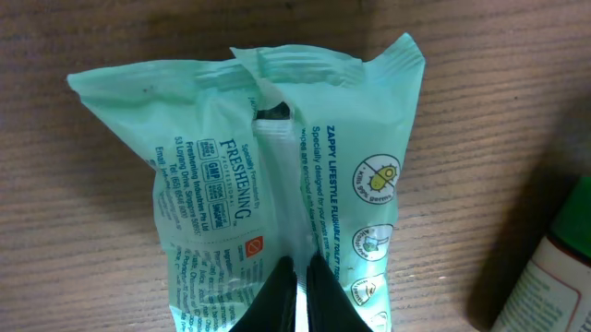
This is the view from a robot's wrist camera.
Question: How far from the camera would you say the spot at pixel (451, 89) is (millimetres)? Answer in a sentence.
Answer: In camera coordinates, the spot at pixel (451, 89) has a depth of 100 millimeters.

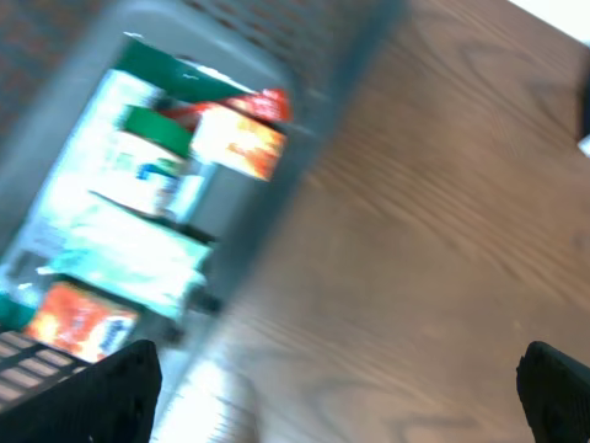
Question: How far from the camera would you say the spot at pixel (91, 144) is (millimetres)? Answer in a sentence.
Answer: In camera coordinates, the spot at pixel (91, 144) has a depth of 415 millimeters.

